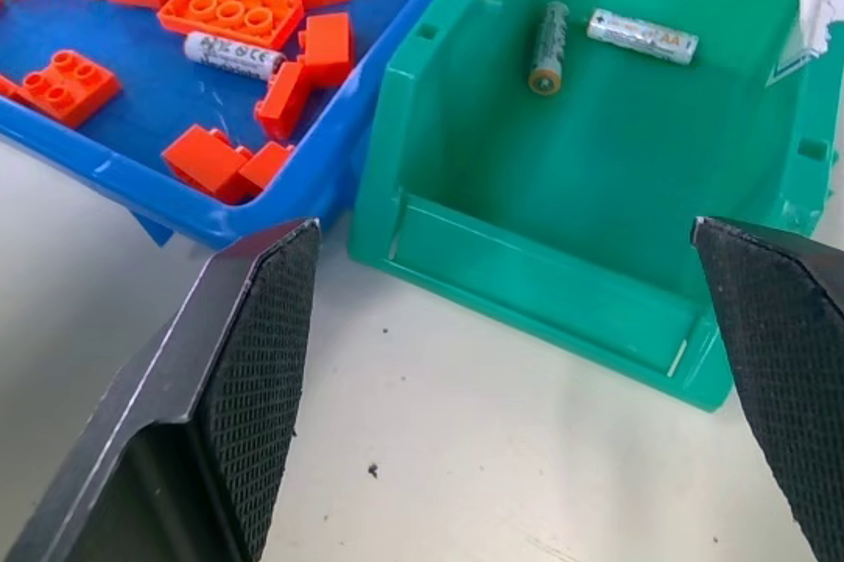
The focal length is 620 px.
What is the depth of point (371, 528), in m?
0.194
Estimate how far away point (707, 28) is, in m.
0.281
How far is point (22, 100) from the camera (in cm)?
26.5
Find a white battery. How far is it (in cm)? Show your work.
Position in the image: (651, 39)
Opposite edges: (589, 22), (694, 51)
Span in the image = √((694 − 589)² + (51 − 22)²) = 109 px
Physical span ≈ 5.0 cm
Depth = focal length × physical span / span in the image = 620 × 5.0 / 109 = 28.4 cm
